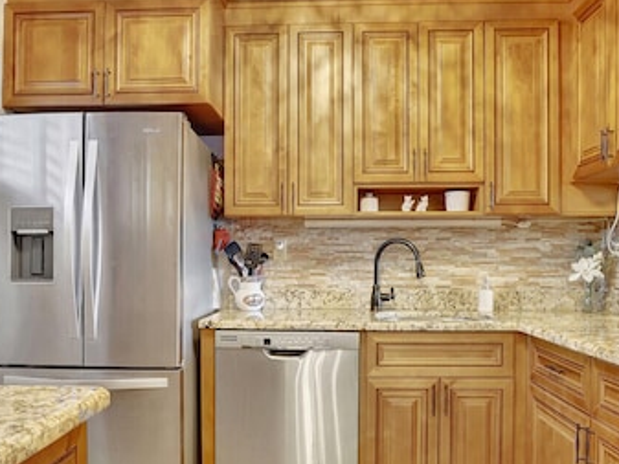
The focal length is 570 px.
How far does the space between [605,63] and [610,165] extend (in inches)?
17.5

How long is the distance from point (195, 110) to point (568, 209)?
1839 mm

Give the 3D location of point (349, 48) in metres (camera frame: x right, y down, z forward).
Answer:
(0.20, -0.89, 2.80)

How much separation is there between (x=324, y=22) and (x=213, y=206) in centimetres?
105

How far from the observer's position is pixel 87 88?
2611 mm

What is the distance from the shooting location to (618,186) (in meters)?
2.73

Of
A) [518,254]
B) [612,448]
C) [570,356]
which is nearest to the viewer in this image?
[612,448]

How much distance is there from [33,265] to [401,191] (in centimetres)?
174

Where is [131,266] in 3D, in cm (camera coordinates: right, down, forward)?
(-72, 14, 232)

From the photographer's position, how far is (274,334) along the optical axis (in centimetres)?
245

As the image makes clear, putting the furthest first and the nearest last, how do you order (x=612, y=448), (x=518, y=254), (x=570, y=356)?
1. (x=518, y=254)
2. (x=570, y=356)
3. (x=612, y=448)

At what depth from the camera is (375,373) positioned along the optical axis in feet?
8.02

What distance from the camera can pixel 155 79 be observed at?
2.59 metres

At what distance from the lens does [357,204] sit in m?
2.79

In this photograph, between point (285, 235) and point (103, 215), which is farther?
point (285, 235)

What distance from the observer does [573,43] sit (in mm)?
2714

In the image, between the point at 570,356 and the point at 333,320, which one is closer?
the point at 570,356

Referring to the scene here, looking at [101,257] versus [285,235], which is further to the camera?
[285,235]

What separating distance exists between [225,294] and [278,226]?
47 centimetres

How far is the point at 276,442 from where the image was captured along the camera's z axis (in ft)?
7.99

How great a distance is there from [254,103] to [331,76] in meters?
0.40

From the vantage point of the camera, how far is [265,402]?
8.00 ft

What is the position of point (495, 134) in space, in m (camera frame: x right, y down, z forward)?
(0.90, -0.47, 2.75)
